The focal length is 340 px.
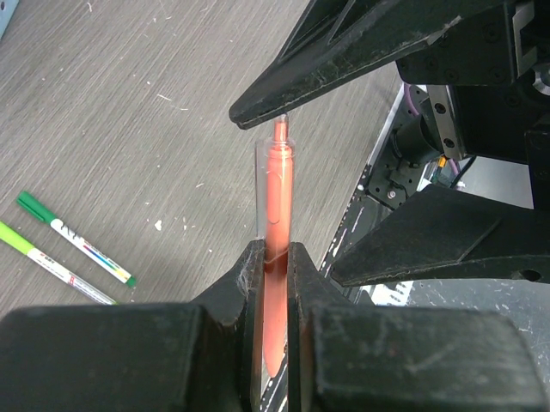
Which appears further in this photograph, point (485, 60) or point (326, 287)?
point (485, 60)

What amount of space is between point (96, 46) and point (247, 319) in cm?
41.7

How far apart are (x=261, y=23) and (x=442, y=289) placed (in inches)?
17.39

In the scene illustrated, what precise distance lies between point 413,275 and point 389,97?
1.382 ft

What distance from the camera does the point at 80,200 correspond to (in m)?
0.349

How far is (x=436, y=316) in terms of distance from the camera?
3.4 centimetres

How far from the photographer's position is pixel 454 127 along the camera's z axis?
0.514ft

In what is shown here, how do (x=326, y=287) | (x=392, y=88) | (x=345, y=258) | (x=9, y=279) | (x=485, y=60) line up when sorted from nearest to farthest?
(x=326, y=287)
(x=485, y=60)
(x=345, y=258)
(x=9, y=279)
(x=392, y=88)

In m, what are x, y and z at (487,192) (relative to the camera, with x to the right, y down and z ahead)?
(0.331, -0.023, 0.521)

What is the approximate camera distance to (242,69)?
0.437 meters

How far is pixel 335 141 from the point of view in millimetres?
459

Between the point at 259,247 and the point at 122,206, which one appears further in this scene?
the point at 122,206

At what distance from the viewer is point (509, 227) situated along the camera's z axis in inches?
5.47

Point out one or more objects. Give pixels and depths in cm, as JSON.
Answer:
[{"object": "orange-red pen", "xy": [275, 215], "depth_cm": 13.1}]

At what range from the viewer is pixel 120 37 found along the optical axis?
39.6cm

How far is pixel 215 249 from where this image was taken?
0.382m

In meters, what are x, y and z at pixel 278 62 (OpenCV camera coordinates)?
(0.001, -0.051, 0.118)

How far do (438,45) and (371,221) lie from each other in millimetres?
340
